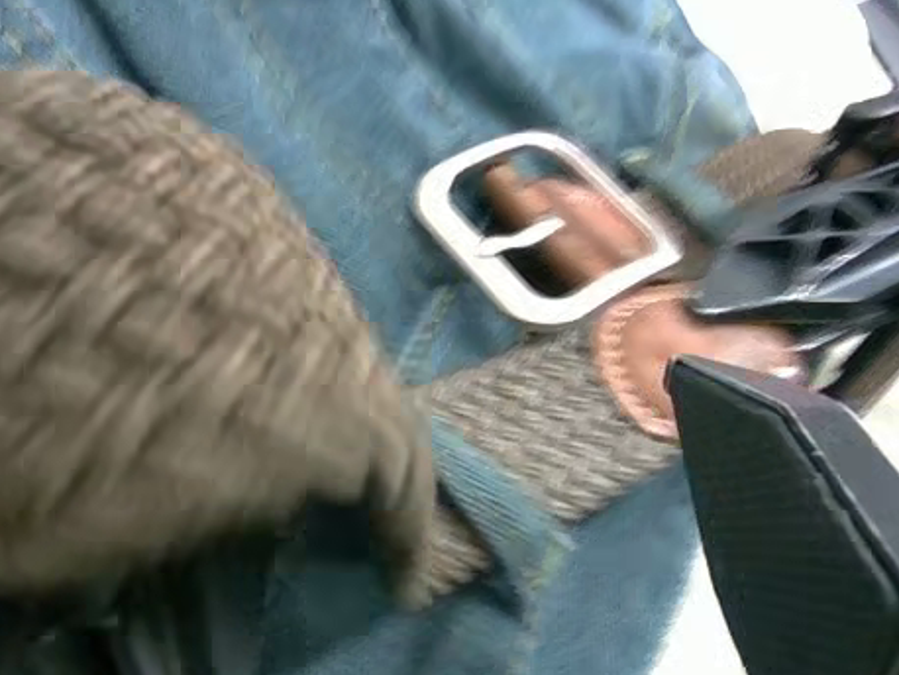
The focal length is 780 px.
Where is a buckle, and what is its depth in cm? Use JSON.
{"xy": [542, 312], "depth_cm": 14.8}
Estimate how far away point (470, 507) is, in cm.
11.4
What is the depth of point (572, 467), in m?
0.13
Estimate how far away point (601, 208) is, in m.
0.17
